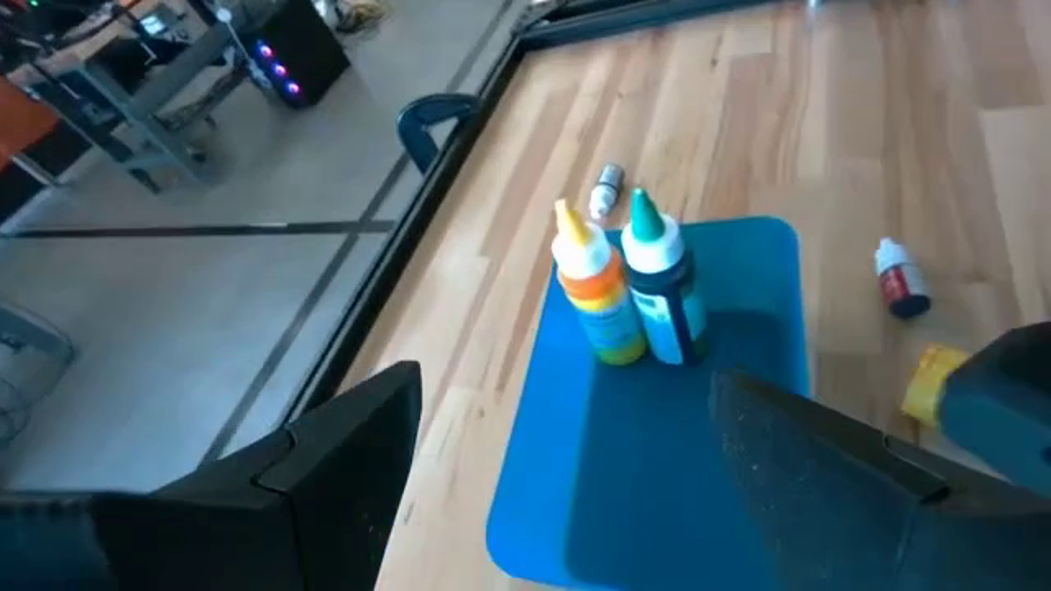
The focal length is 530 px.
[INFO] object width the yellow-tipped bottle: 30 millimeters.
[INFO] lens-to-yellow-tipped bottle distance: 264 millimeters.
